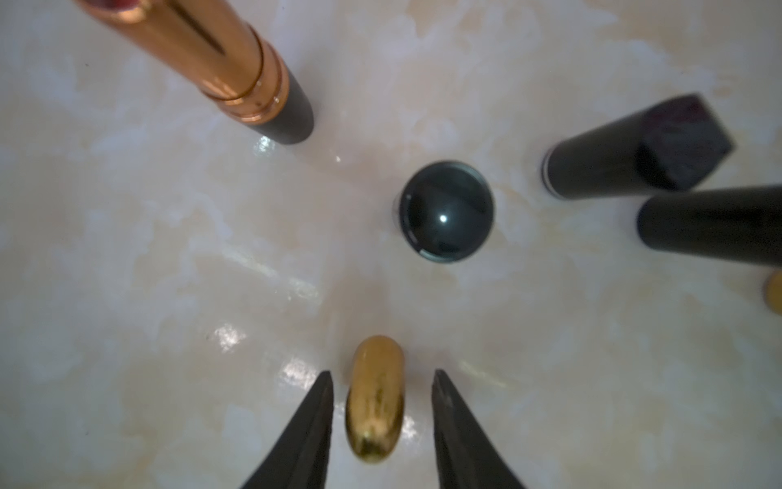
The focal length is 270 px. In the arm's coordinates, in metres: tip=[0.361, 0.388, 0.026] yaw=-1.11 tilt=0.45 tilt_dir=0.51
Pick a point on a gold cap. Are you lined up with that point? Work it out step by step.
Gold cap: at (374, 406)
Going straight down, the gripper lands at: (383, 390)
Error right in the picture ≈ -0.002 m
Error up in the picture ≈ 0.008 m, ignoring height (the point only appears below the landing spot because of the viewpoint)
Picture right, in the arm's axes = (cos(yaw), sin(yaw)) = (cos(-1.11), sin(-1.11)) = (0.445, -0.896)
Picture up, in the arm's axes = (-sin(yaw), cos(yaw)) = (0.896, 0.445)
Move = error right * picture right + error up * picture up = -0.002 * (0.445, -0.896) + 0.008 * (0.896, 0.445) = (0.006, 0.005) m
Target = tip + move = (0.361, 0.388) + (0.006, 0.005) = (0.367, 0.393) m
Length of the move = sqrt(0.006^2 + 0.005^2) = 0.008 m
Lined up (within 0.02 m)? 0.008 < 0.02, so yes
